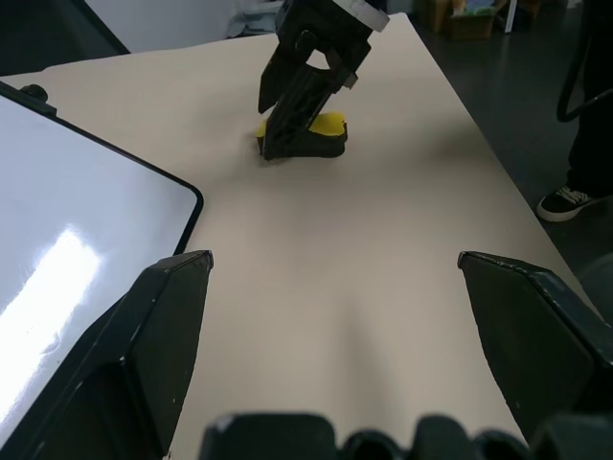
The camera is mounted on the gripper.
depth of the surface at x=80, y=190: 22 cm.
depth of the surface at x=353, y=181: 28 cm.
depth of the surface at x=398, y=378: 17 cm.
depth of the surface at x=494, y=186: 25 cm.
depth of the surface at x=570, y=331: 6 cm.
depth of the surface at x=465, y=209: 24 cm.
